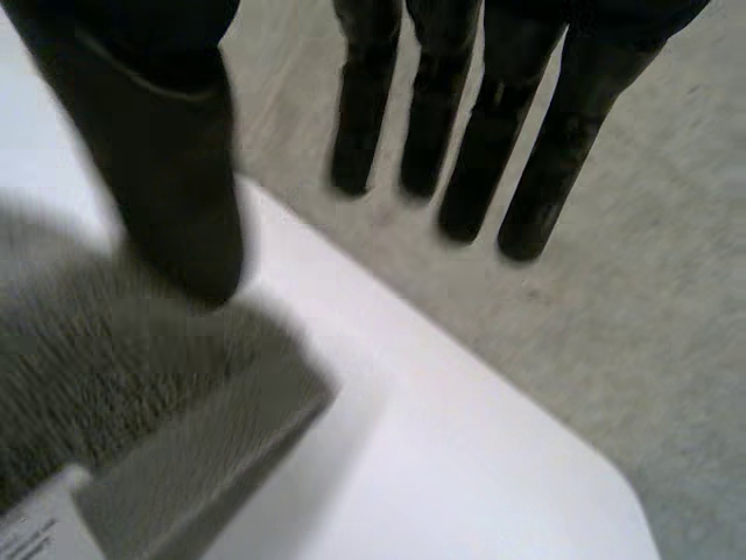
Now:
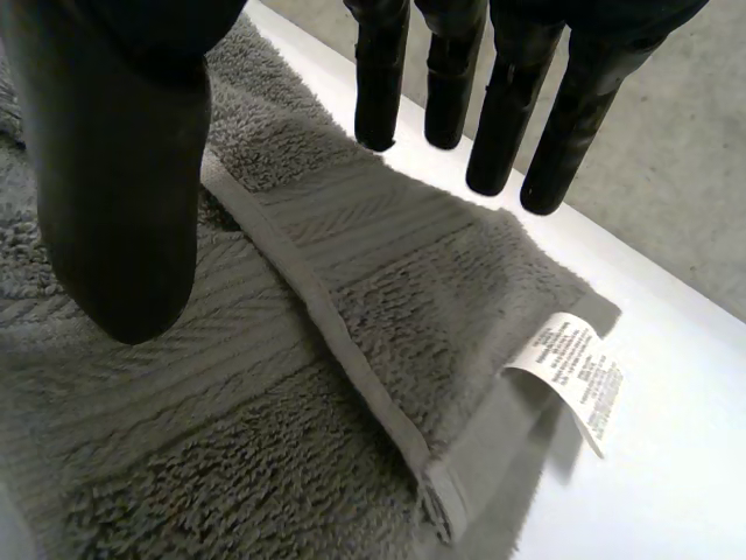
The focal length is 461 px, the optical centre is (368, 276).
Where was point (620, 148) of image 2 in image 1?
[415, 227]
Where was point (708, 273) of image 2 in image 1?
[490, 345]
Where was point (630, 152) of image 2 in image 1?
[423, 231]
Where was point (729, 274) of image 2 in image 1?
[506, 347]
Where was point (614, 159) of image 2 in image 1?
[411, 237]
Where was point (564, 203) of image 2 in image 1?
[369, 275]
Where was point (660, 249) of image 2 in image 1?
[451, 321]
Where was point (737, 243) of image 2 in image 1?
[511, 319]
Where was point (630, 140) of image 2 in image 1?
[423, 221]
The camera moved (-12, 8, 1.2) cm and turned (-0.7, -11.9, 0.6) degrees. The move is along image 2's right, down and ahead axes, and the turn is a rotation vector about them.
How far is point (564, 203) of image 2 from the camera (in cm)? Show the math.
Match in image 1: (369, 275)
Lens distortion: small
Without the rotation = (369, 275) rotated by (0.7, 11.9, -0.6) degrees = (466, 269)
Disparity in x = 466 - 564 = -98 px
Pixels from centre = 466 - 368 = 98 px
Depth = (focal length × move right - pixels from centre × move ahead) / disparity = (461 × (-12) - 98 × 1.2) / (-98) = (-5532 - 117.6) / (-98) = -5649.6 / (-98) = 57.6 cm
